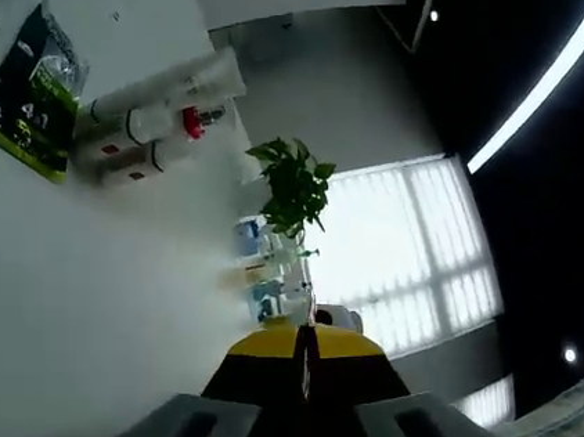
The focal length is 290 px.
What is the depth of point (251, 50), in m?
3.09
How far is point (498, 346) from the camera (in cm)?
204.0
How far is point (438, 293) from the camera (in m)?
2.26
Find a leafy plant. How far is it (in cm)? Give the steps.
Location: (296, 179)
Endpoints: (286, 143), (307, 222)
Span in the image = √((307 - 286)² + (222 - 143)²) = 82 px
Physical span ≈ 31.9 cm
Distance from the camera = focal length × physical span / span in the image = 290 × 31.9 / 82 = 112.8 cm
